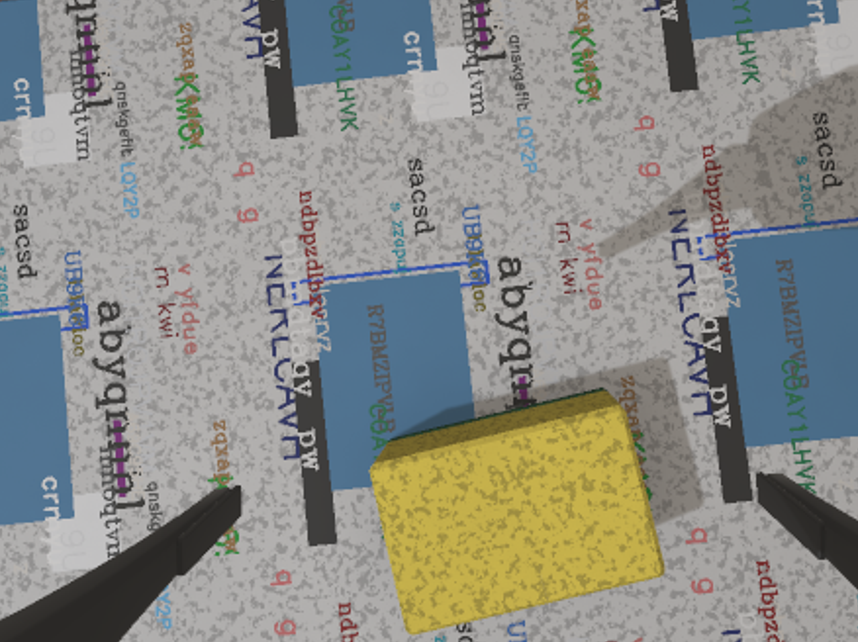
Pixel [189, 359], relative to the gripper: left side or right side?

left

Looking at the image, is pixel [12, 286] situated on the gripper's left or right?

left

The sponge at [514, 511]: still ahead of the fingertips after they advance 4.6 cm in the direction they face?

yes

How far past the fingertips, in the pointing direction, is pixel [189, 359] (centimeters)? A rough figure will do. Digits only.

15

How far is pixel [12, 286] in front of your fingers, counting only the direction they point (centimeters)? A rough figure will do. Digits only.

16

